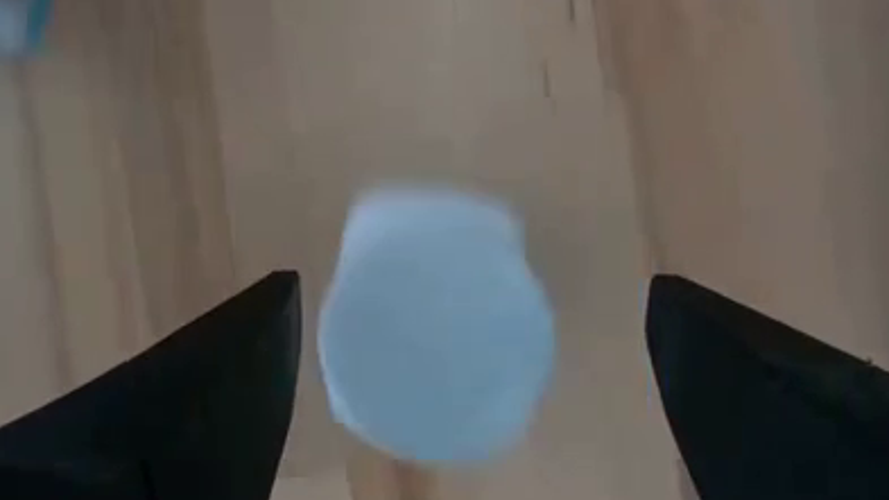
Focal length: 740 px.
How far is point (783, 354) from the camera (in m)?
0.078
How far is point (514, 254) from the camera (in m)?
0.123
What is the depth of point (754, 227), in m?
0.211
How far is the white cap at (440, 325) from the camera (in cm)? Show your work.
Real size: about 3.9 cm
Endpoints: (320, 325), (553, 325)
Size in the image = 553 - 320 = 233 px
Distance from the camera = focal length * real size / size in the image = 740 * 3.9 / 233 = 12.4 cm
